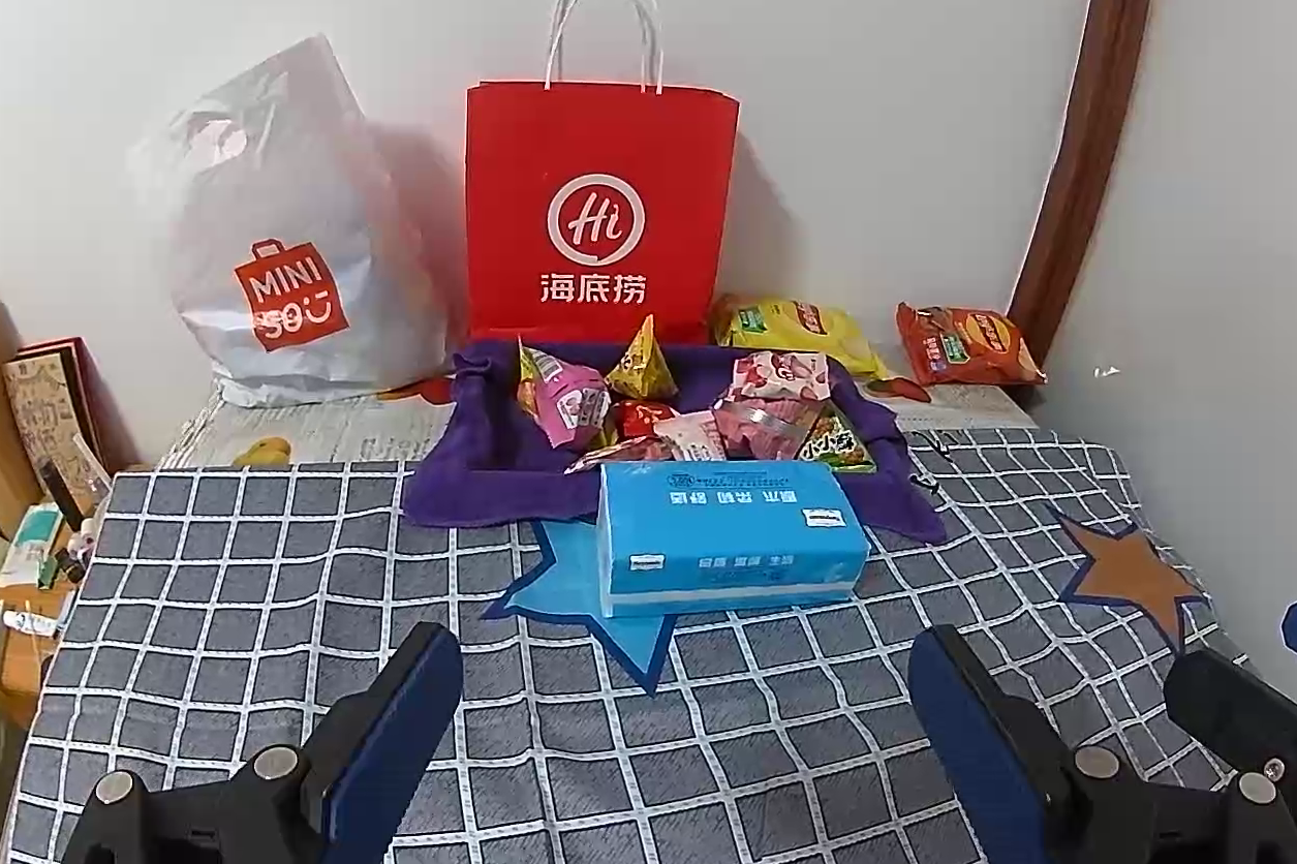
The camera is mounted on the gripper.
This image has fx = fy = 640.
Q: Work out how long the blue tissue pack at x=687, y=532 is.
A: I'd say 159mm.
Q: Seen from the camera, which is farther off, the red paper bag at x=595, y=187 or the purple cloth-lined tray at x=492, y=471?
A: The red paper bag.
Q: Which of the orange chip bag at x=963, y=345 and the blue tissue pack at x=687, y=532 is the camera farther from?
A: I think the orange chip bag.
Q: I want the one farther from the camera, the yellow chip bag at x=745, y=321 or the white plastic shopping bag at x=285, y=243.
A: The yellow chip bag, I'd say.
Q: How wide does the hand have to open to take the blue tissue pack at x=687, y=532?
A: It measures about 91mm.
